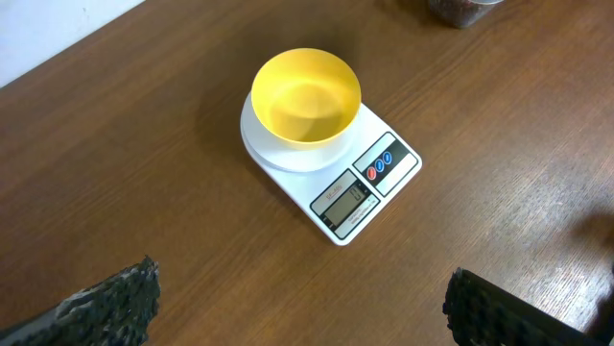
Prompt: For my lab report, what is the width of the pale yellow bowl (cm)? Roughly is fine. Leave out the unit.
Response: 11

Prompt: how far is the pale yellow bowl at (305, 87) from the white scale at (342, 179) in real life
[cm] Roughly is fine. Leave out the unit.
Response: 12

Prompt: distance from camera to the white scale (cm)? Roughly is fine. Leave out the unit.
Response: 37

